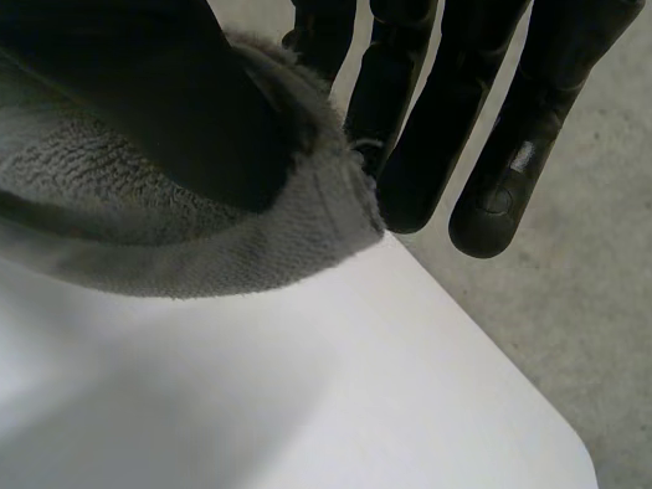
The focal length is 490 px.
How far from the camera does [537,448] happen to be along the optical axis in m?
0.50

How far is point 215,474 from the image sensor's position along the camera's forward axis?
0.23m

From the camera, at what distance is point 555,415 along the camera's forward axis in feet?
2.01

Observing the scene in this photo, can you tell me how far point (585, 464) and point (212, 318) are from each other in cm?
50.5

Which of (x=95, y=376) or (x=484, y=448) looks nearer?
(x=95, y=376)

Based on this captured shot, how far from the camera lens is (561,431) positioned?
0.59 meters

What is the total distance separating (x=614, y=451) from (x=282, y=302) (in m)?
0.52

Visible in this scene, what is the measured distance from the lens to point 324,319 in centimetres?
40.0

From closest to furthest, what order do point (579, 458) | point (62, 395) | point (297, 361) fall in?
point (62, 395), point (297, 361), point (579, 458)

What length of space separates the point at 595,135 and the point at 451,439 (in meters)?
0.39

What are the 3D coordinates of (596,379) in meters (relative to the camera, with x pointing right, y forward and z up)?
(0.341, 0.608, -0.170)

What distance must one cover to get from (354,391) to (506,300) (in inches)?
13.87

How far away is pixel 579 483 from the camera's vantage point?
521 millimetres

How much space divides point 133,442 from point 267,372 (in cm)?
10.2

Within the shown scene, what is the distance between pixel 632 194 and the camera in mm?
553

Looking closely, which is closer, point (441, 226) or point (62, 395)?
point (62, 395)

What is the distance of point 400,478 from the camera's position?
321 mm

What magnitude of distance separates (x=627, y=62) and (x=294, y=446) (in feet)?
1.75

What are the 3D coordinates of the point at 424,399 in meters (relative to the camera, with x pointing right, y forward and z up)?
(0.083, 0.412, -0.131)

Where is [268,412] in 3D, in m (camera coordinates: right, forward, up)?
(-0.033, 0.285, -0.098)

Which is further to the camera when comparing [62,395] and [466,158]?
[466,158]

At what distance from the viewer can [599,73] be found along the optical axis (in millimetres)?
542

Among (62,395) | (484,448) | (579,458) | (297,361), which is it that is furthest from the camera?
(579,458)
